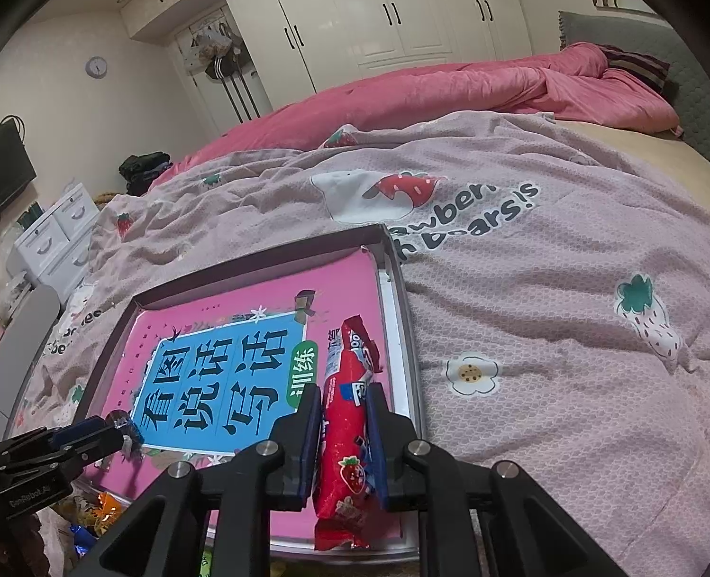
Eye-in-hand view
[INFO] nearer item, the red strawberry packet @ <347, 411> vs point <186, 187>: The red strawberry packet @ <347, 411>
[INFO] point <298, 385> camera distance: 17 cm
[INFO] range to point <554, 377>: 13 cm
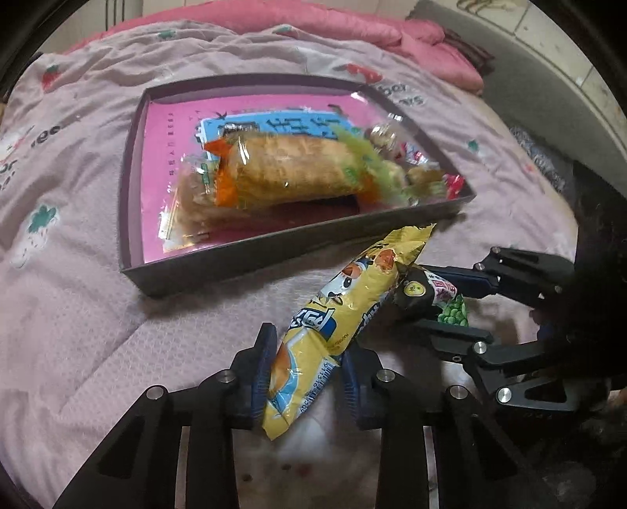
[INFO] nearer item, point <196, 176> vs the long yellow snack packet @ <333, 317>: The long yellow snack packet @ <333, 317>
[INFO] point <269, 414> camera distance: 8 cm
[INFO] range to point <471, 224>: 22 cm
